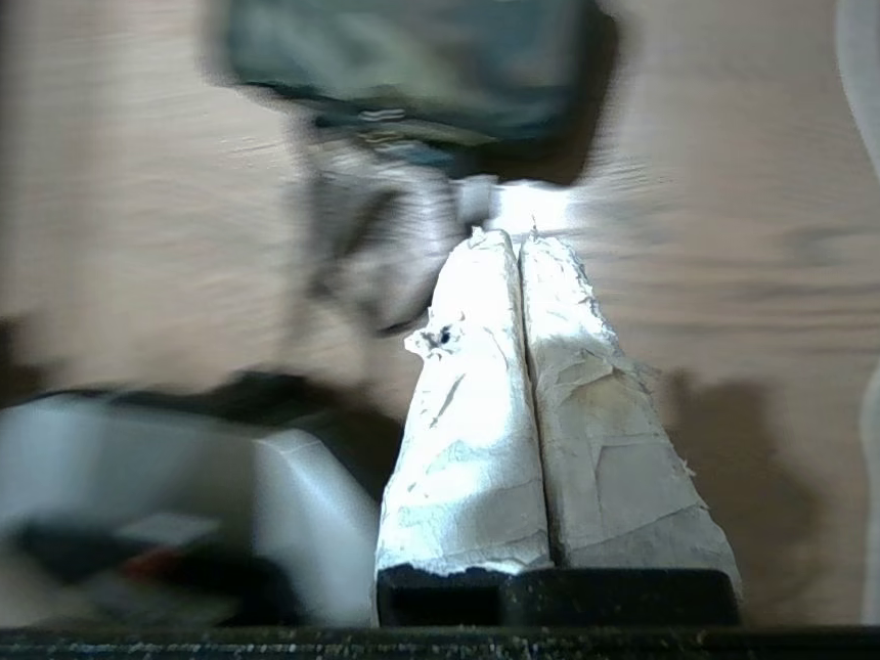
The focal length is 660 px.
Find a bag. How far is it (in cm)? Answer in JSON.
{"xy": [407, 24], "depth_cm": 54.4}
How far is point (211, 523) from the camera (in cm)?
51.2
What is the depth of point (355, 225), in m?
0.734
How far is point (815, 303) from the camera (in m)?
0.653
